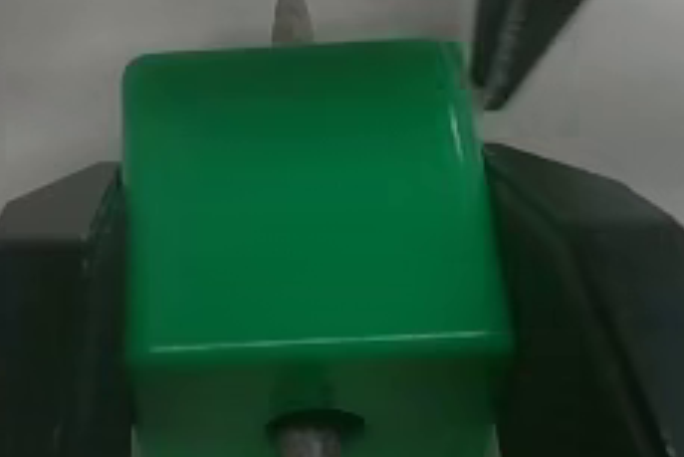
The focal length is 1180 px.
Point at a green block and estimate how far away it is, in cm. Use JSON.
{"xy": [306, 192], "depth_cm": 8.7}
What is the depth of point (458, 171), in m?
0.088
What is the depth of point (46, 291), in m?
0.074
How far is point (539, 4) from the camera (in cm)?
10.3
